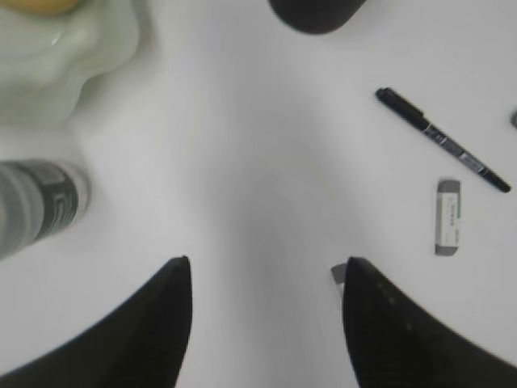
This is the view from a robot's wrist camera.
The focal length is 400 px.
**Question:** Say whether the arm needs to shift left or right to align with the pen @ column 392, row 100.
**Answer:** Confirmed: right.

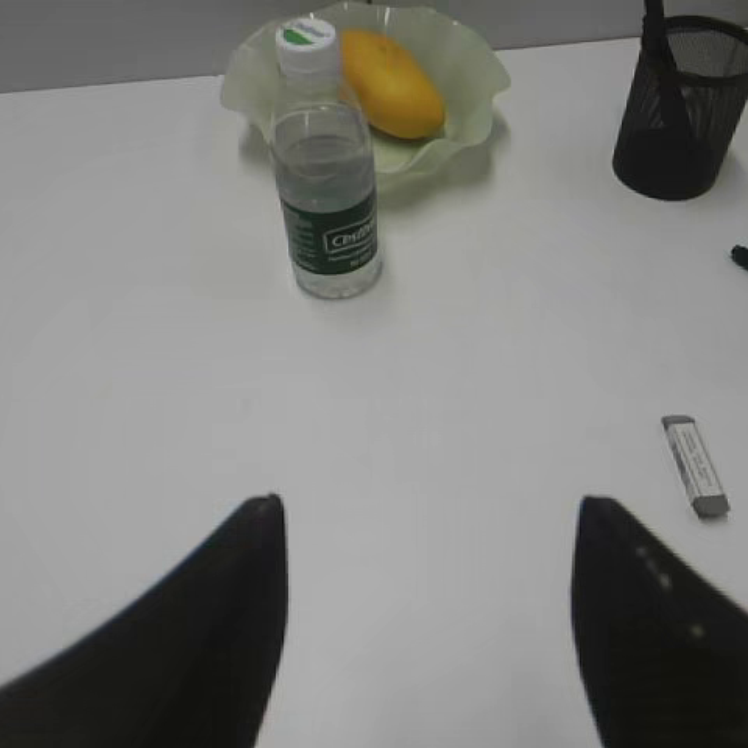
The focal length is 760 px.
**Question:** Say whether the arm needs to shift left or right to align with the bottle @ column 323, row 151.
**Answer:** Confirmed: left.

